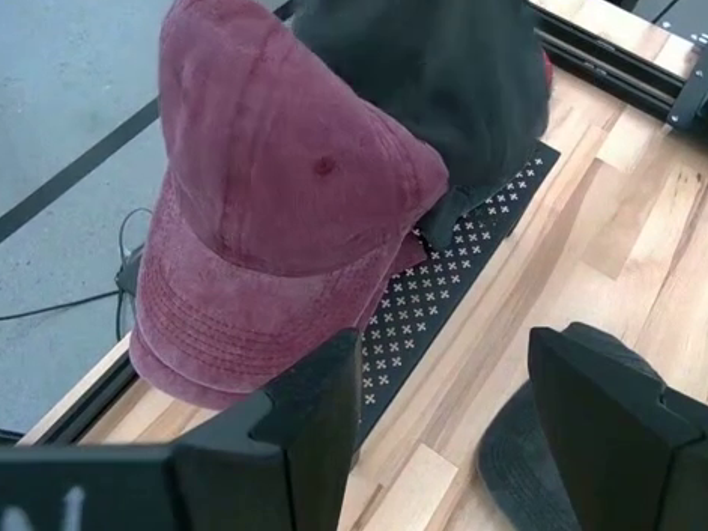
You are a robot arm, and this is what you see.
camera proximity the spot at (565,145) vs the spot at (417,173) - The spot at (417,173)
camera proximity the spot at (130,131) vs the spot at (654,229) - The spot at (654,229)
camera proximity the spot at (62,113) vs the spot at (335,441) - The spot at (335,441)
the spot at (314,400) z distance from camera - 71 millimetres
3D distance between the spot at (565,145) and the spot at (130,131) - 1508 millimetres
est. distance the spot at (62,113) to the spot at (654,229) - 1836 millimetres
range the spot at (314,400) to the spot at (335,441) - 16 millimetres
